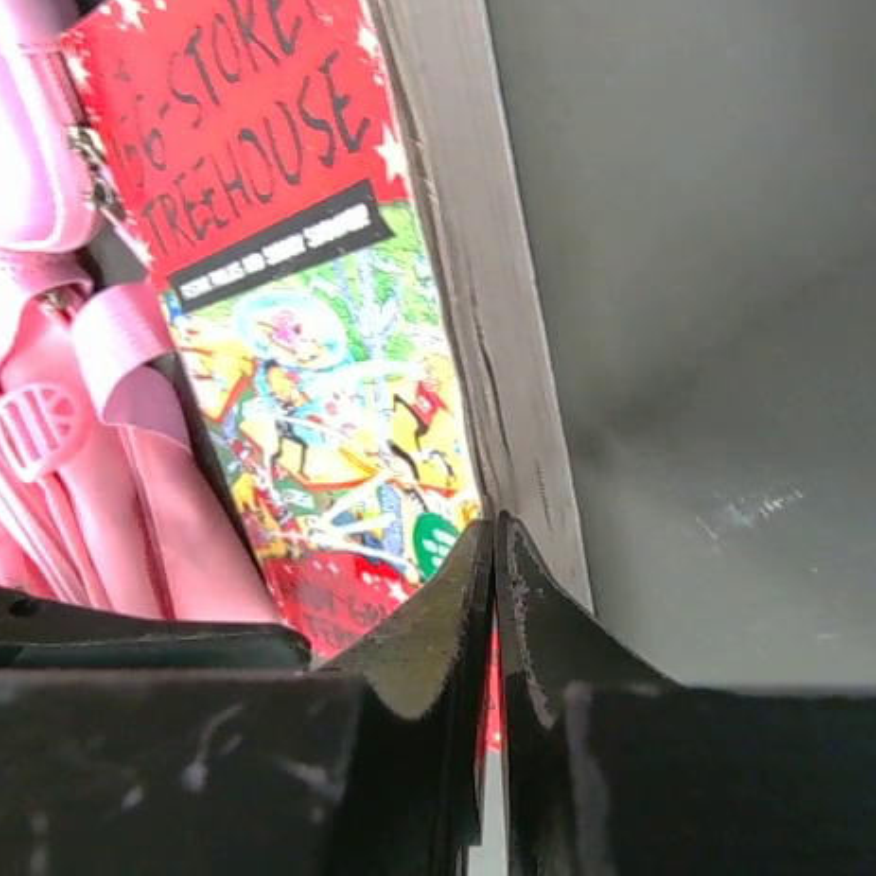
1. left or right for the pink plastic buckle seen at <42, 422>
left
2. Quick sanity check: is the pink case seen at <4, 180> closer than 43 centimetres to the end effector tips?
Yes.
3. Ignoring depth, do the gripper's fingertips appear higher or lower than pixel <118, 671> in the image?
Higher.
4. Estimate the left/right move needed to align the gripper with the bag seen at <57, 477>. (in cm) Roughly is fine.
left 18
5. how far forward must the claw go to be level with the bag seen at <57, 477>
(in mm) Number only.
92
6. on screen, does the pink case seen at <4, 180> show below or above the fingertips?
Above.
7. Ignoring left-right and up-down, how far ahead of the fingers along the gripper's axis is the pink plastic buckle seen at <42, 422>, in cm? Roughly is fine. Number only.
10
